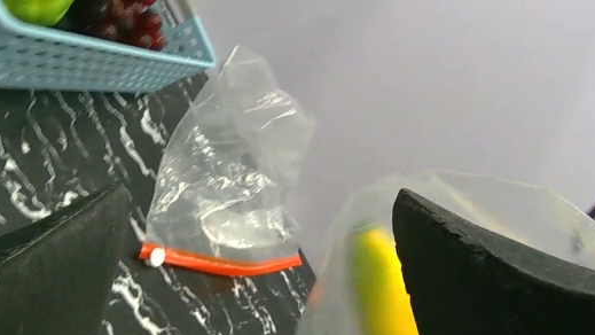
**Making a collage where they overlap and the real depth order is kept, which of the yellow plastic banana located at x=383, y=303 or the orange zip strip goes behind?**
The orange zip strip.

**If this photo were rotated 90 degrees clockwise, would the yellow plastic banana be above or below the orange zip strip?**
Below.

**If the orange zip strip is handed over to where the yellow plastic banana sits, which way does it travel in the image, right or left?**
Right.

